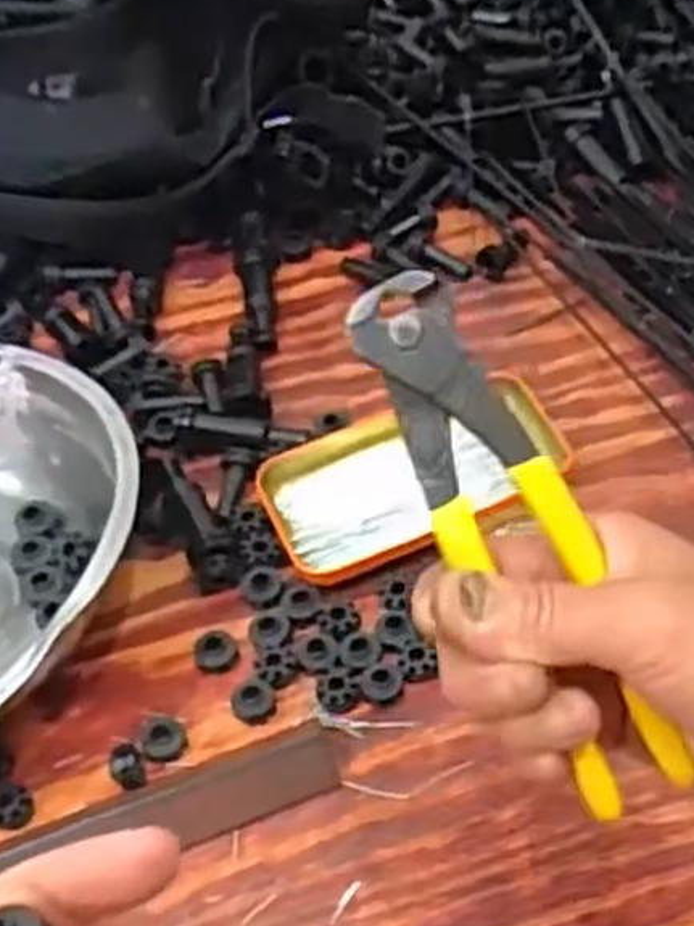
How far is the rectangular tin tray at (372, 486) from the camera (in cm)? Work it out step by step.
Edges: (275, 536), (550, 420)
True span ≈ 14.3 cm
Span in the image = sqrt((550 - 275)^2 + (536 - 420)^2) = 298 px
Focal length ≈ 1160 px
Distance from the camera = focal length * true span / span in the image = 1160 * 14.3 / 298 = 55.7 cm
